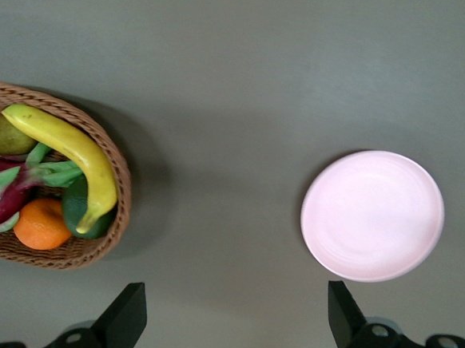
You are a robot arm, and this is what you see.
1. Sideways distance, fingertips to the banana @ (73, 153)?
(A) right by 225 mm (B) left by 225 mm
B
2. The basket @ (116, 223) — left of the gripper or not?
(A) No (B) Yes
B
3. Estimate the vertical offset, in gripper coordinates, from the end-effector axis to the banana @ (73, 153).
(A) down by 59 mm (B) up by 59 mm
B
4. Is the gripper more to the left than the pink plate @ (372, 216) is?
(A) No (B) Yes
B
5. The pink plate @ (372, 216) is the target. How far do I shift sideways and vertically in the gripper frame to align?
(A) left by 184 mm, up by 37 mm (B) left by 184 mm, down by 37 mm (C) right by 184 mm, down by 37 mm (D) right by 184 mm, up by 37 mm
C
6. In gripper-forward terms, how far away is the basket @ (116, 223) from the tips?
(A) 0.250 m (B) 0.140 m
A
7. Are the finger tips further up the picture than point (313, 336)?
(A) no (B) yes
B
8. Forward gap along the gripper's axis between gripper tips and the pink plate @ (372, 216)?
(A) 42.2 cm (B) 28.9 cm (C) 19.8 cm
B
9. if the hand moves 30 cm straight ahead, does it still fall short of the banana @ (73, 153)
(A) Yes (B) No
B
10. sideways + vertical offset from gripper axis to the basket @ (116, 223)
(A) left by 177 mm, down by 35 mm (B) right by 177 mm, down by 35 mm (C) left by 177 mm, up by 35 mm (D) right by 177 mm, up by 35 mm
A
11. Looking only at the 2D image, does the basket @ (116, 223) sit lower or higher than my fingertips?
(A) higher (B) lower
A
